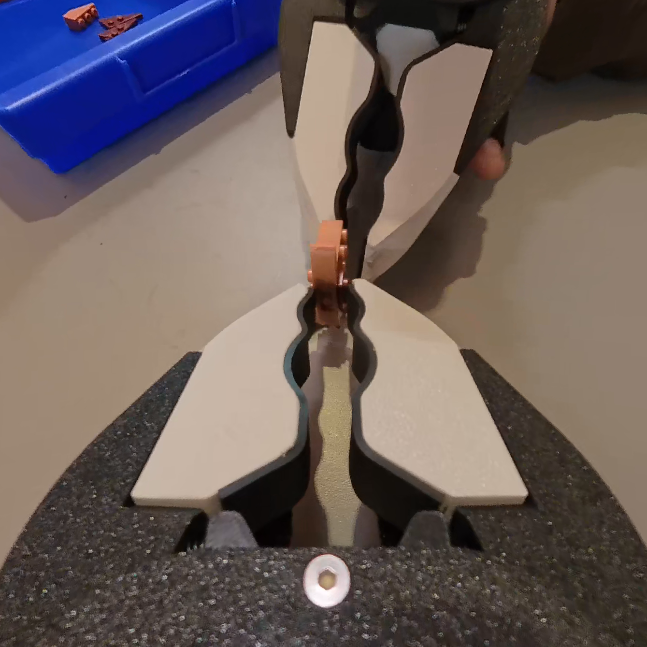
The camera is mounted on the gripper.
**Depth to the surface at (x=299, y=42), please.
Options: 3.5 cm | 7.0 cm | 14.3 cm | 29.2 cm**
14.3 cm

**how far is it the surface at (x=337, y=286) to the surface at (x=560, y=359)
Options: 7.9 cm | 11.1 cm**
11.1 cm

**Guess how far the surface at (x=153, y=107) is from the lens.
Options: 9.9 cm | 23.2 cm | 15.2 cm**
23.2 cm

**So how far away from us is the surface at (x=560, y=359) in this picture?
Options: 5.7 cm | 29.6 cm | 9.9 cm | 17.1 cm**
17.1 cm

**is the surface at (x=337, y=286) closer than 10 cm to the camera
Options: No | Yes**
No

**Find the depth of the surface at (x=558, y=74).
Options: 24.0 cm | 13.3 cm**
24.0 cm

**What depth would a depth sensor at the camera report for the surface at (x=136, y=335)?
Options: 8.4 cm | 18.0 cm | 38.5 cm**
18.0 cm

